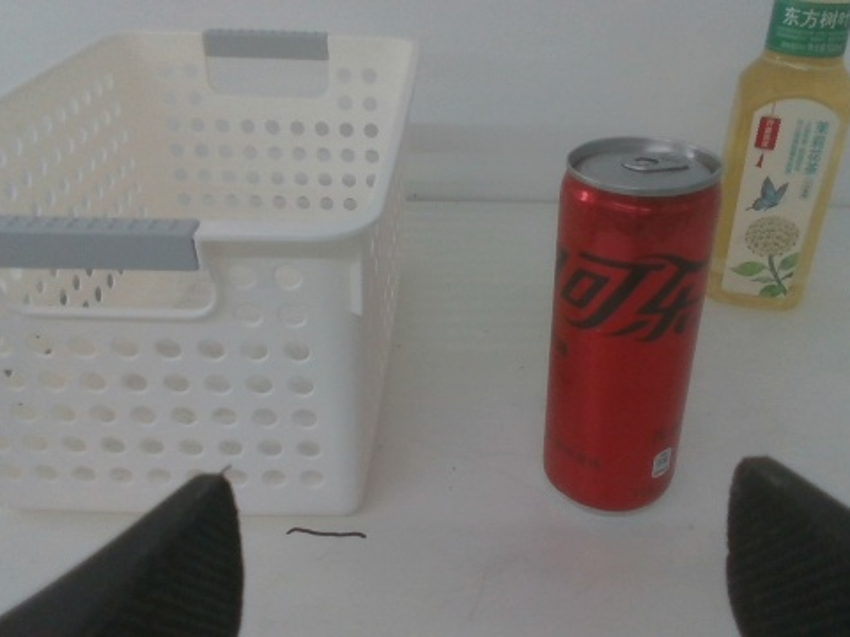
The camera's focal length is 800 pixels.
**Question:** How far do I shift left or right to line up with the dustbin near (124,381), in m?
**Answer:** 0.121 m to the left

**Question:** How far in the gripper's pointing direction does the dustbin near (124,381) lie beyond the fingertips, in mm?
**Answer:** 157 mm

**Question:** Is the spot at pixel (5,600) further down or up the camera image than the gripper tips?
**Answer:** down

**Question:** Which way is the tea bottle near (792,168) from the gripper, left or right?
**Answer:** right

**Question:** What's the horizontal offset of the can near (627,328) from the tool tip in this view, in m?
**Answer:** 0.057 m to the right

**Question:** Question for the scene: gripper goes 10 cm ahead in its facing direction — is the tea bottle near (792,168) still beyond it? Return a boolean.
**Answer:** true

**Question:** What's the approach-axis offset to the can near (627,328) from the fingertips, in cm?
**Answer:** 16.5 cm

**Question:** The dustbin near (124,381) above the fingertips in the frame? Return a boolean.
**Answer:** true

